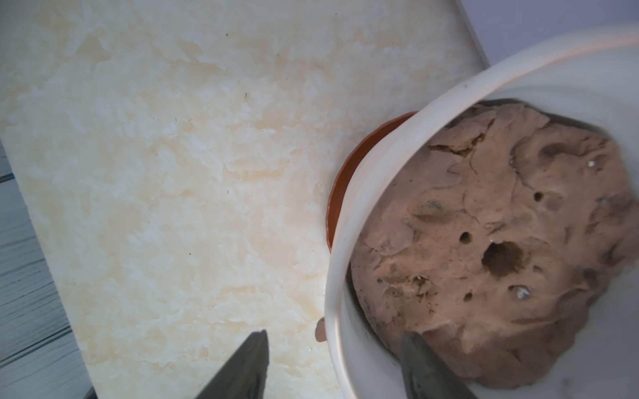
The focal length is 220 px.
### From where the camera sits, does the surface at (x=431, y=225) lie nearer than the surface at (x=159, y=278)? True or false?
true

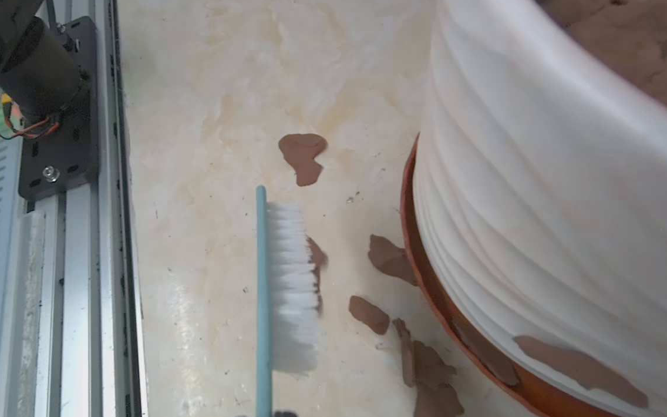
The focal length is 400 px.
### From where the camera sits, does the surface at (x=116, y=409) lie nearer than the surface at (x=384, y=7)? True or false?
true

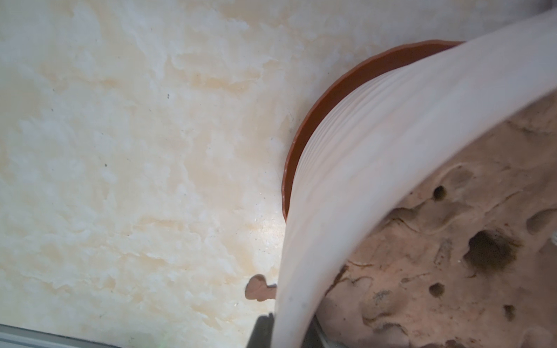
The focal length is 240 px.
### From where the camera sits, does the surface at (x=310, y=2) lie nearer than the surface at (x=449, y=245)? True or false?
false

